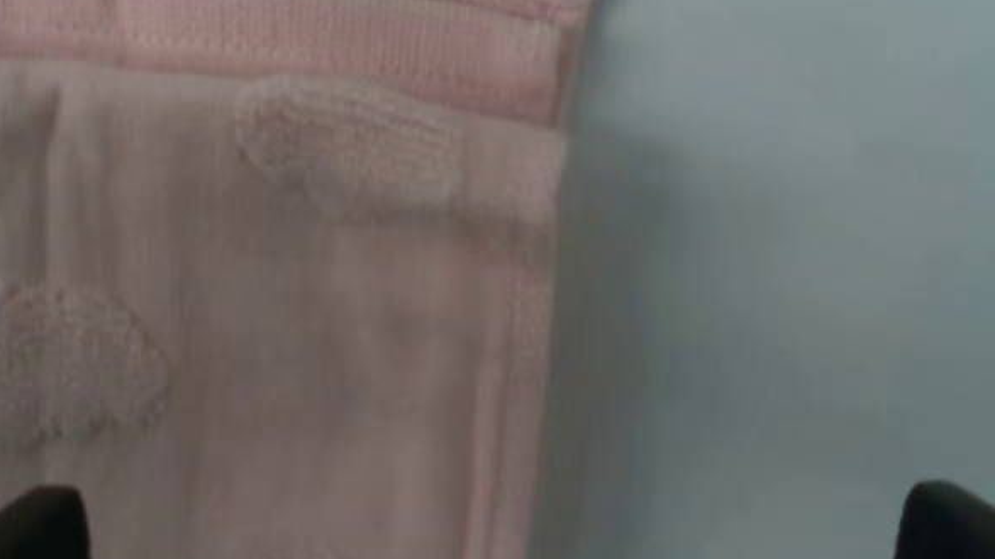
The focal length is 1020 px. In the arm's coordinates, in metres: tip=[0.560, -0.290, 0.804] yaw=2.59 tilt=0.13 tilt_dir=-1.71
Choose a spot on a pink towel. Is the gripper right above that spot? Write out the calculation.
Pink towel: at (239, 144)
Spot straight below the gripper: (495, 348)
Offset right in the image ≈ -0.042 m
Offset up in the image ≈ 0.034 m
Image right, in the arm's axes = (cos(yaw), sin(yaw)) = (cos(2.59), sin(2.59)) = (-0.852, 0.524)
Image up, in the arm's axes = (-sin(yaw), cos(yaw)) = (-0.524, -0.852)
Move = offset right × image right + offset up × image up = -0.042 × (-0.852, 0.524) + 0.034 × (-0.524, -0.852) = (0.018, -0.051) m
New position = tip + move = (0.560, -0.290) + (0.018, -0.051) = (0.578, -0.341) m
Distance to move = √(0.018² + (-0.051)²) = 0.054 m
Lined up (within 0.02 m)? 0.054 ≥ 0.02, so no
